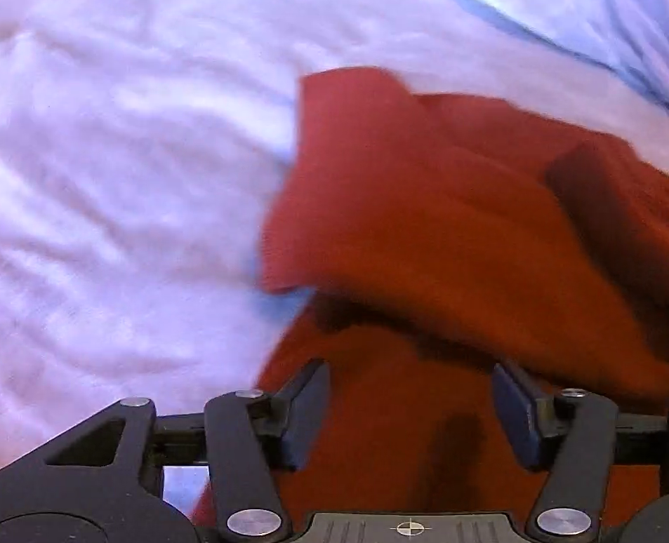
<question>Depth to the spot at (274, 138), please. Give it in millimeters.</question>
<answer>271 millimeters</answer>
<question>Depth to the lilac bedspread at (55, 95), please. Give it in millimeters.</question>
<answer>249 millimeters</answer>
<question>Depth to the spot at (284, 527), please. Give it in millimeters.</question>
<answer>64 millimeters</answer>
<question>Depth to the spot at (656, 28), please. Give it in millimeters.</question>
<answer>455 millimeters</answer>
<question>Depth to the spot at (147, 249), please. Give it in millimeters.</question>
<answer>206 millimeters</answer>
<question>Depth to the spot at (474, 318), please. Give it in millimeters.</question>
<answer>164 millimeters</answer>
